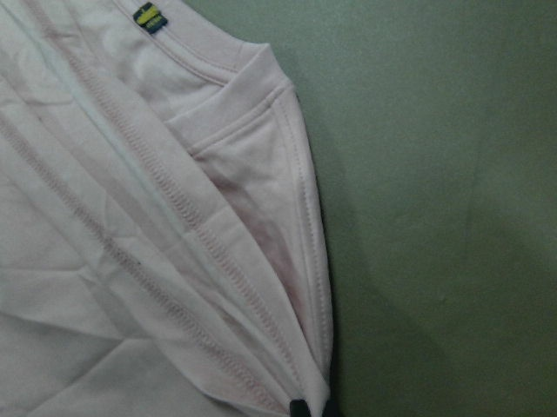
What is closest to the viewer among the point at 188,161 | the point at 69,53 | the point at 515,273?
the point at 515,273

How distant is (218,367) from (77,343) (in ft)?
0.233

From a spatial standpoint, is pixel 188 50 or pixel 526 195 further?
pixel 188 50

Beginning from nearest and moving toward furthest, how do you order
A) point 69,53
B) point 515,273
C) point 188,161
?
1. point 515,273
2. point 188,161
3. point 69,53

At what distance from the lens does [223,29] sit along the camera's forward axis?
0.195 metres

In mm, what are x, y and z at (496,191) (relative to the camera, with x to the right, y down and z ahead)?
(86, -6, 159)

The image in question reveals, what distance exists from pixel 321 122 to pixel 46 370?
17.4cm

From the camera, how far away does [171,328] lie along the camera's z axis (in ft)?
0.584

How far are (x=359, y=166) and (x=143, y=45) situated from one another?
12.4cm

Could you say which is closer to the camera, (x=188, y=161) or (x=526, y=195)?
(x=526, y=195)

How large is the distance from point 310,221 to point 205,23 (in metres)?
0.111

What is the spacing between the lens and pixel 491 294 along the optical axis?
0.156m

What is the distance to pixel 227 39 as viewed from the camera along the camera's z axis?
0.192 meters

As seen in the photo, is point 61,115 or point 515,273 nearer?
point 515,273

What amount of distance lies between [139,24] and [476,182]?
0.176 metres

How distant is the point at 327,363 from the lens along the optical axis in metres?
0.161

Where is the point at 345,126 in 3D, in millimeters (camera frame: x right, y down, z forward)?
(29, -36, 176)

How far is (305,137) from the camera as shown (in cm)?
17.8

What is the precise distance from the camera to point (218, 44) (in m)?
0.193

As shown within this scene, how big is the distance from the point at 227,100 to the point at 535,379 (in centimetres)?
16.9

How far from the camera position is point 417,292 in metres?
0.162

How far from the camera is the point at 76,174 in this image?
0.648 ft

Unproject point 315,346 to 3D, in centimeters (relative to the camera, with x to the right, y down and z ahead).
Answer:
(1.4, 5.6, 16.2)
